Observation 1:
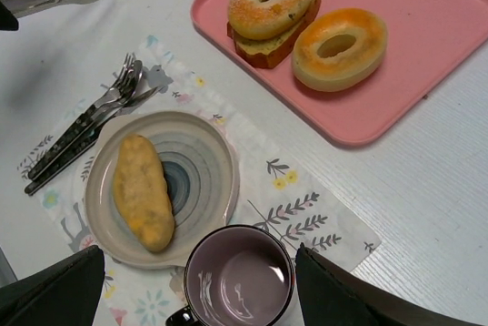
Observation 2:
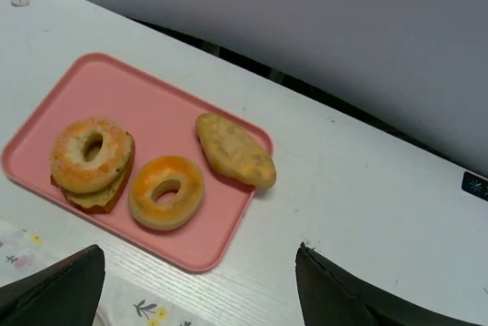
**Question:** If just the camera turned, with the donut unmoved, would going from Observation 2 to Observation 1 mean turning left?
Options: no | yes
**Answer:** yes

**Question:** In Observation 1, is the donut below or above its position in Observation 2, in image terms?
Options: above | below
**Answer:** above

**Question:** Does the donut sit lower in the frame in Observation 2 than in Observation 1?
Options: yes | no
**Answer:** yes

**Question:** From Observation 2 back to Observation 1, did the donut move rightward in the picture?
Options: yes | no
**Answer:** yes

